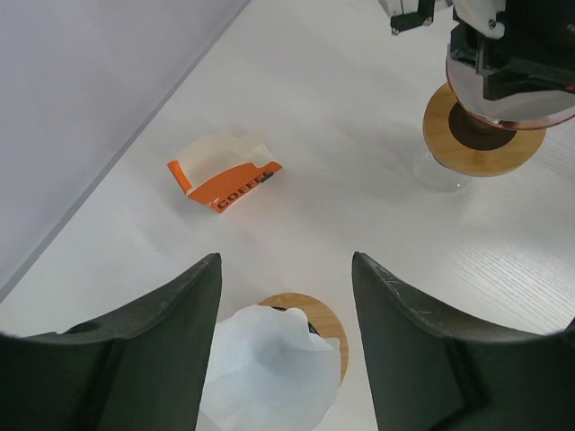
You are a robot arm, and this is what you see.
do i go right to grab the orange filter box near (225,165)?
No.

Is the gripper going to be short of the orange filter box even after moving 50 centimeters in the direction it points?
No.

